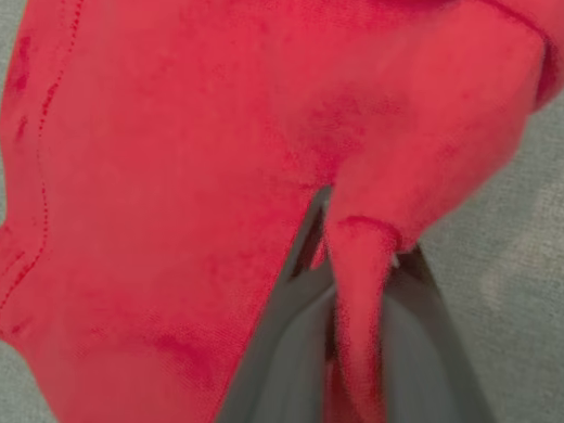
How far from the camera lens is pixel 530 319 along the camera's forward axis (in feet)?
0.478

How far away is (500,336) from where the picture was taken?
5.87 inches

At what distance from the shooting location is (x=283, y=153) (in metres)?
0.134

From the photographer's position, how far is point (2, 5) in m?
0.223

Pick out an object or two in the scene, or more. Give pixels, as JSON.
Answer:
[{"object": "red cloth", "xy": [354, 244]}]

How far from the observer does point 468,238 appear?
0.151m

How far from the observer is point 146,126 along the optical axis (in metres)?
0.152

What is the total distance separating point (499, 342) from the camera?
0.149 m

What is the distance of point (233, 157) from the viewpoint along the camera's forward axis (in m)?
0.140

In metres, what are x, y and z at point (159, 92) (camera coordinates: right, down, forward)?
(-0.034, -0.033, 0.150)

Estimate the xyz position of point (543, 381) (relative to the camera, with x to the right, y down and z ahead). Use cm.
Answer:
(7.2, 4.7, 14.5)
